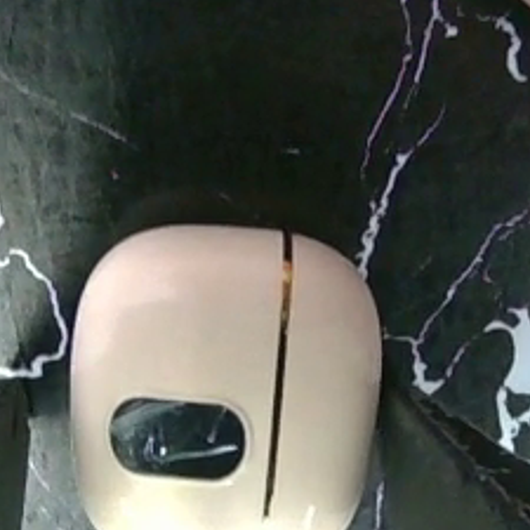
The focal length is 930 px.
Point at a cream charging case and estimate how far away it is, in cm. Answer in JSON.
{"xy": [227, 342], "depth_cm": 12.3}
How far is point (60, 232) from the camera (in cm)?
14.4
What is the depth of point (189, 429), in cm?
12.8
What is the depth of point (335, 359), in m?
0.12
